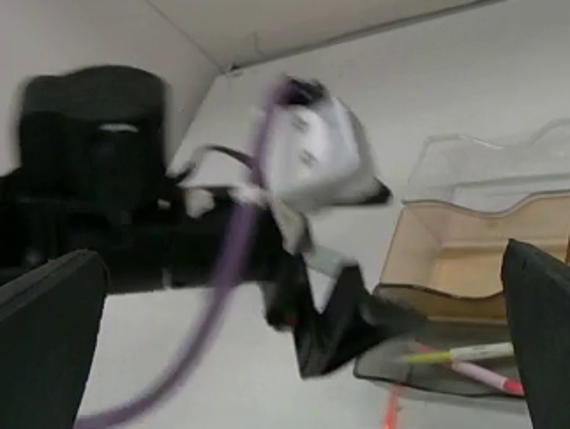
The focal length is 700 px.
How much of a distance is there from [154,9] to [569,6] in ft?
2.16

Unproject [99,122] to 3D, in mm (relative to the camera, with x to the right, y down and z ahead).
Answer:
(-79, -40, 303)

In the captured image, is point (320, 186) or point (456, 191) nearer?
point (320, 186)

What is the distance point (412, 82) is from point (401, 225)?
0.899ft

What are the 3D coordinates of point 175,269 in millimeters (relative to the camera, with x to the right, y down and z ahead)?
(-55, 27, 362)

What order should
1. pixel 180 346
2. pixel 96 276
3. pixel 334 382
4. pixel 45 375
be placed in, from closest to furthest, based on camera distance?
pixel 45 375 < pixel 96 276 < pixel 334 382 < pixel 180 346

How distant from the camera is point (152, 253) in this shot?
1.164ft

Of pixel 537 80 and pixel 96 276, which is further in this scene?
pixel 537 80

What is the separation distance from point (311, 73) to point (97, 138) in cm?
69.3

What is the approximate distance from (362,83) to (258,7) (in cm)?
24.3

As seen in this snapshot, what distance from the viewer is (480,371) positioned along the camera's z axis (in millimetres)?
539

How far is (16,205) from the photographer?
33.6 cm

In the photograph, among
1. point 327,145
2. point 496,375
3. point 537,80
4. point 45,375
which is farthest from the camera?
point 537,80

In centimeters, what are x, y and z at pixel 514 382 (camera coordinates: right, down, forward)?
(17.2, 12.5, 51.8)

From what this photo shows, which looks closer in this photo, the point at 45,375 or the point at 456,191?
the point at 45,375

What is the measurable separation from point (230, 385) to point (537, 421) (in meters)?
0.62

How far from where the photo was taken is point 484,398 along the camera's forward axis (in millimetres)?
537

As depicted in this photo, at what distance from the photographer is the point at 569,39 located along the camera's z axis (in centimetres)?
69.2

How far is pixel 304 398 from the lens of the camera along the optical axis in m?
0.65

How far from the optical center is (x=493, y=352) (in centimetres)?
54.6

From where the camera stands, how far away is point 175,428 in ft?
2.43

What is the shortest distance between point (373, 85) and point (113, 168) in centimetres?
59.3

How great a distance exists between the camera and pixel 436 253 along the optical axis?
0.64 m
